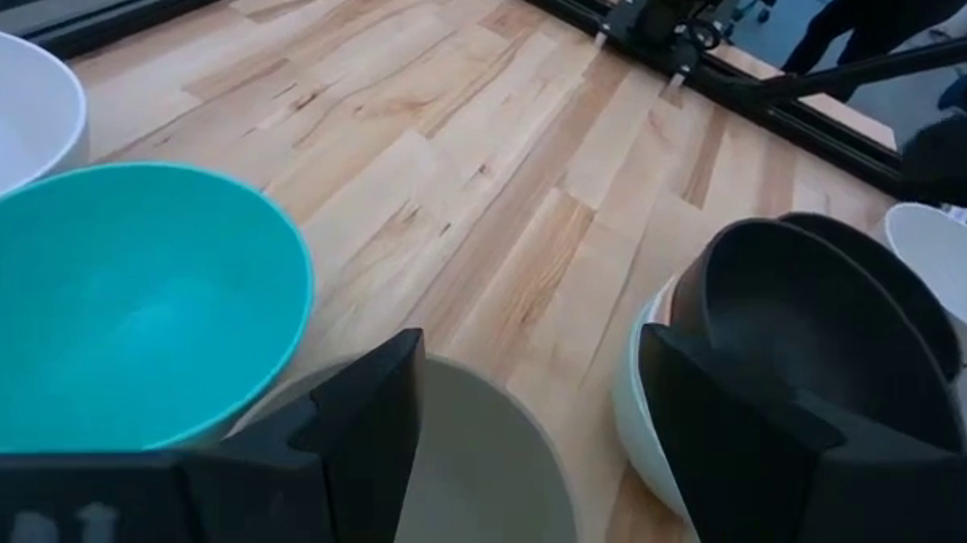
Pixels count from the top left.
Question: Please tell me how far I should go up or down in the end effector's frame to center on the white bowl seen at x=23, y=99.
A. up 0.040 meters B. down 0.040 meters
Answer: A. up 0.040 meters

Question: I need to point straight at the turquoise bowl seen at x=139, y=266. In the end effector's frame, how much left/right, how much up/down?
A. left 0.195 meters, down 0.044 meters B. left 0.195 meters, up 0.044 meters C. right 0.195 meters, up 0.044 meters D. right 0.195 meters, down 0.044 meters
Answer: A. left 0.195 meters, down 0.044 meters

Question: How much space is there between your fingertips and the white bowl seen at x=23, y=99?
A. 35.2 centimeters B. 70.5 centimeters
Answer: A. 35.2 centimeters

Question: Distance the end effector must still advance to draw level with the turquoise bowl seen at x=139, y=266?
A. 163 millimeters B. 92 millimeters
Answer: A. 163 millimeters

